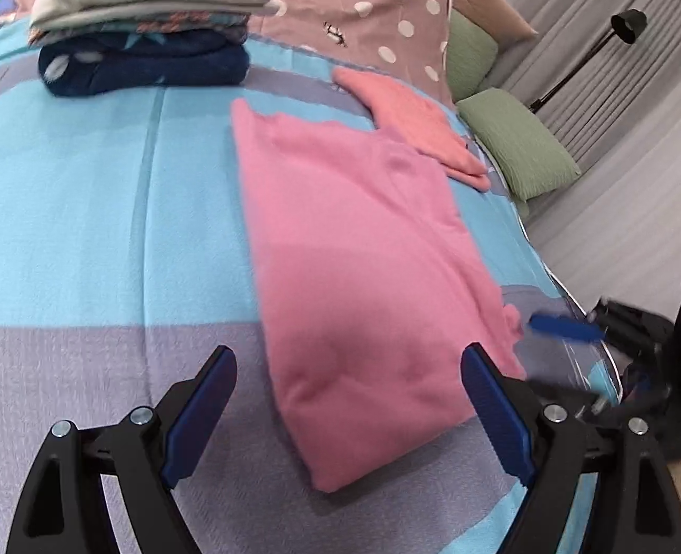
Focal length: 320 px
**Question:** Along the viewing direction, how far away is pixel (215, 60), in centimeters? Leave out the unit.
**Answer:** 24.2

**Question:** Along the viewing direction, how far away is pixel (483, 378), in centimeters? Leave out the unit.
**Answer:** 9.4

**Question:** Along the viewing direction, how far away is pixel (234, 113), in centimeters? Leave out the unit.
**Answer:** 22.6

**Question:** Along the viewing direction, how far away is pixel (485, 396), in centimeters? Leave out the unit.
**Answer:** 9.0

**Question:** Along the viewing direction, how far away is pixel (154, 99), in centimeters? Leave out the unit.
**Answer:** 21.7

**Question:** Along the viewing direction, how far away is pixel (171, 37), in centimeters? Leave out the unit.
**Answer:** 19.6

